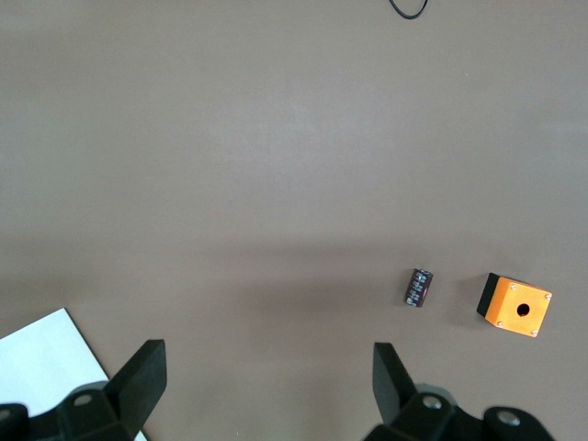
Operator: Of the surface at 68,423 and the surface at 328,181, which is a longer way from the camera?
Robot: the surface at 328,181
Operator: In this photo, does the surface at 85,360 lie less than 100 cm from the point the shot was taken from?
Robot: yes
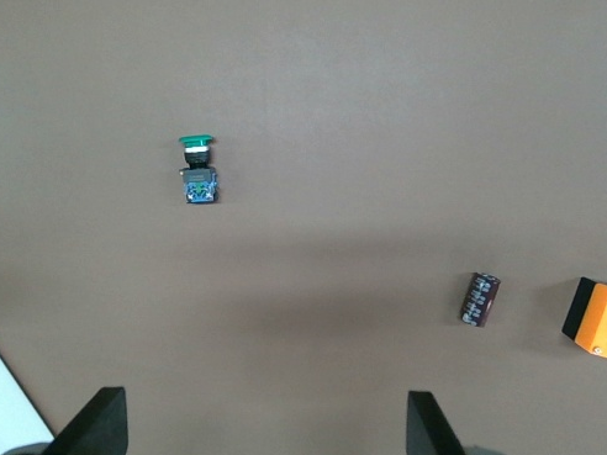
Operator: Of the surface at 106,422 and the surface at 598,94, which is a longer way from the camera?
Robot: the surface at 598,94
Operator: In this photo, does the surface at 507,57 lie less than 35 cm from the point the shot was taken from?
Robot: no
